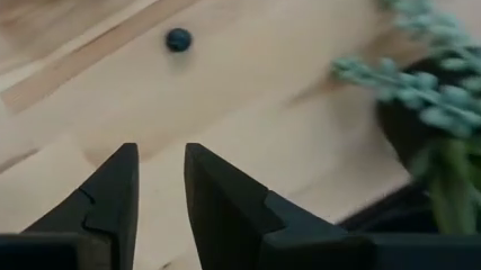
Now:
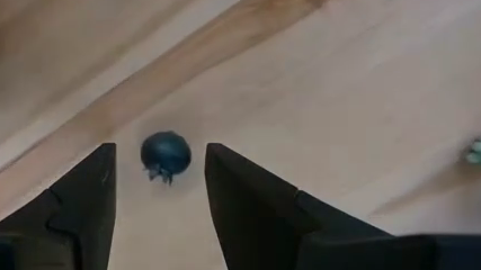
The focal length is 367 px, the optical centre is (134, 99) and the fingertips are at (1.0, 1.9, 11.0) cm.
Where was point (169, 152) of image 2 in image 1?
[181, 37]
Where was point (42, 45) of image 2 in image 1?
out of view
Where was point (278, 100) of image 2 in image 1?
[236, 21]
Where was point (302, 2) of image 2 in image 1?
out of view
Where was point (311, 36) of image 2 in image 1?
out of view
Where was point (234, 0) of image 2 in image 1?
out of view
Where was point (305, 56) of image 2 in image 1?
out of view
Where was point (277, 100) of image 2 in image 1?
[236, 21]
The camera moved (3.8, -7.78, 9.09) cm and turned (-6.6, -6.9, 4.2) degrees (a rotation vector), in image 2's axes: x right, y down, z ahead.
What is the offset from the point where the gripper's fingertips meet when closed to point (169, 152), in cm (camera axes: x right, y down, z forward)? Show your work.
In image 1: (181, 37)
Lens distortion: small
Without the rotation = (181, 37) rotated by (6.6, 6.9, -4.2) degrees = (222, -15)
Shift in y = -15 − 152 = -167 px
Pixels from centre = -15 − 99 = -114 px
Depth = (focal length × move down − pixels from centre × move ahead) / shift = (367 × (-7.78) − (-114) × 9.09) / (-167) = (-2855.26 − (-1036.26)) / (-167) = -1819 / (-167) = 10.9 cm
Right of the camera = (x − centre x) × depth / focal length = (169 − 134) × 10.9 / 367 = 1.0 cm
Down from the camera = (y − centre y) × depth / focal length = (152 − 99) × 10.9 / 367 = 1.6 cm
Offset = (right, down, depth) − fingertips = (1.0, 1.6, 10.9) − (1.0, 1.9, 11.0) = (0.0, -0.3, -0.1) cm
Would closing now pinch that exact spot? yes
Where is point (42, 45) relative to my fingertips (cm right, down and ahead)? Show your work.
In image 1: out of view, so can't triangulate
Estimated depth ≈ 9.9 cm
Right of the camera = (x − centre x) × depth / focal length = (42 − 134) × 9.9 / 367 = -2.5 cm
Down from the camera = (y − centre y) × depth / focal length = (45 − 99) × 9.9 / 367 = -1.5 cm
Offset = (right, down, depth) − fingertips = (-2.5, -1.5, 9.9) − (1.0, 1.9, 11.0) = (-3.5, -3.4, -1.1) cm
Would closing now pinch that exact spot? no
